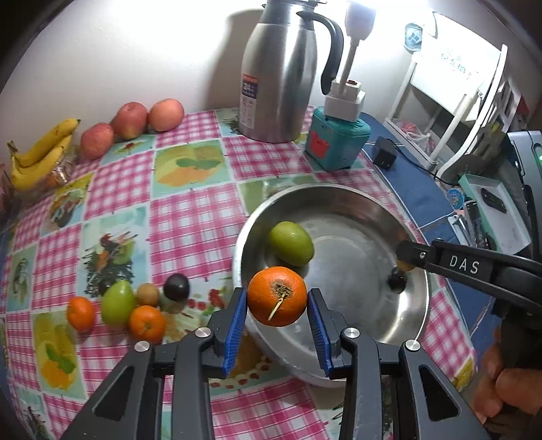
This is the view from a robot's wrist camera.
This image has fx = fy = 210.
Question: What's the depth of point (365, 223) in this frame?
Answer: In camera coordinates, point (365, 223) has a depth of 26.9 centimetres.

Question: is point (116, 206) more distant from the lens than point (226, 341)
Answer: Yes.

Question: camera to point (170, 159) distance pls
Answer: Seen from the camera, point (170, 159) lies at a depth of 29.0 centimetres.

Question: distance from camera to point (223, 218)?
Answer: The range from the camera to point (223, 218) is 25.0 centimetres.

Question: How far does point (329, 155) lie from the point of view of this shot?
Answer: Seen from the camera, point (329, 155) lies at a depth of 29.7 centimetres.

